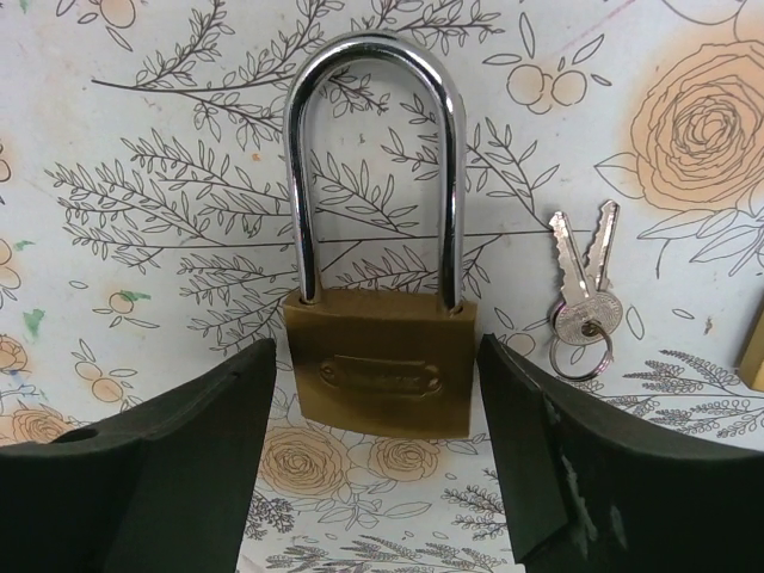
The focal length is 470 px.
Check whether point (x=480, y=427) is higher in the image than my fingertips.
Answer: No
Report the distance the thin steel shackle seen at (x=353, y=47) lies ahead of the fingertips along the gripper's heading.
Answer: 1.3 in
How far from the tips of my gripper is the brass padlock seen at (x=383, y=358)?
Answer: 0.5 in
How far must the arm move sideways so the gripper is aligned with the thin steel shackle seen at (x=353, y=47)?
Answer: Left by 0.2 in
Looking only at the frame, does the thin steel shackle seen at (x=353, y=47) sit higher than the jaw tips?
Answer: Yes
